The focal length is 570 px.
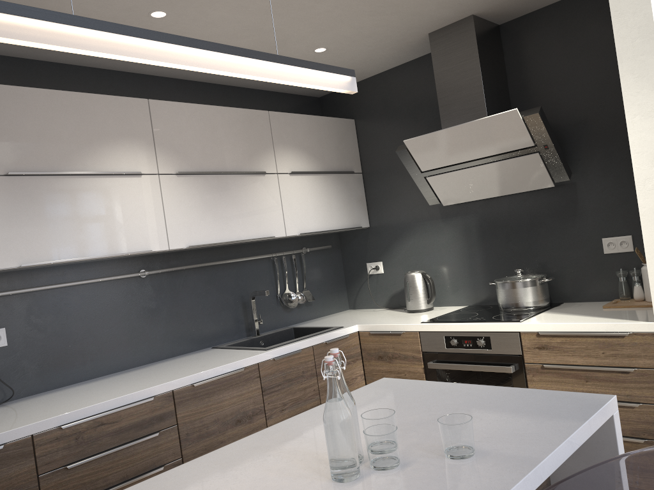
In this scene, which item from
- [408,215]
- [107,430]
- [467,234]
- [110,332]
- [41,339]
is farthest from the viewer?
[408,215]

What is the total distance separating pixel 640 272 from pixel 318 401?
183cm

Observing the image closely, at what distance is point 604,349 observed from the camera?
2.51 metres

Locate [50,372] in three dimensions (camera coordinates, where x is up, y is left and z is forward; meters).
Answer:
(-0.62, 1.35, 2.76)

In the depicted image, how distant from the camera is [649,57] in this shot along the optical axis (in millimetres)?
2280

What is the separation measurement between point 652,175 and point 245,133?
84.4 inches

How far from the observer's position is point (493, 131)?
3035 mm

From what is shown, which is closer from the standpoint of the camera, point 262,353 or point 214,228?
point 262,353

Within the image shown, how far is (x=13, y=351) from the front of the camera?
2.66 metres

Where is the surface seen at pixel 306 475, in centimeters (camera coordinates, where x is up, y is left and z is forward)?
(-52, 5, 128)

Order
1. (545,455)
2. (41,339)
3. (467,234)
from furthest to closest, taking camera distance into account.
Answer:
1. (467,234)
2. (41,339)
3. (545,455)

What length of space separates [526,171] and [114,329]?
2394mm

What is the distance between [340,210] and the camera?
3.92m

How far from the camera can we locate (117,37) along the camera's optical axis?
1.02 meters

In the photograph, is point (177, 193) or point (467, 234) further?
point (467, 234)

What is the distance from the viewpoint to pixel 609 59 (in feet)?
9.61

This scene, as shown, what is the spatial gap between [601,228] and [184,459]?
2.42m

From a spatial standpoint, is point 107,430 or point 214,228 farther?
point 214,228

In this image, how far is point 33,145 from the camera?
2.51 metres

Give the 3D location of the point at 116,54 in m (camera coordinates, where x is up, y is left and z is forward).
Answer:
(0.34, 0.38, 1.02)

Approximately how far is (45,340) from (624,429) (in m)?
2.72

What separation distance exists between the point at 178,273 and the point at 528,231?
207 cm

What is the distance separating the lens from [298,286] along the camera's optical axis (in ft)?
13.1
